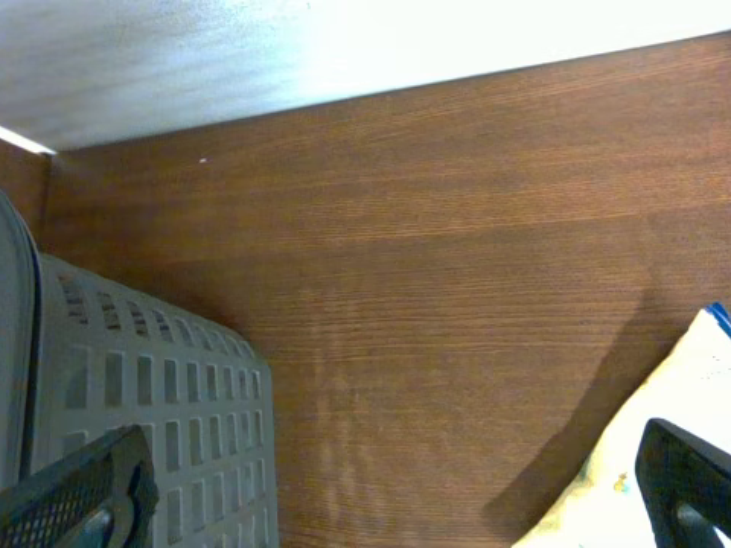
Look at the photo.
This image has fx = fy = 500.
How far does the hand need to go straight ahead to be even with the grey slotted basket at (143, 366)?
a. 16.7 cm b. 8.5 cm c. 4.3 cm
Answer:
a
Where's the grey slotted basket relative to the claw, left or right?
a. left b. right
Answer:
a
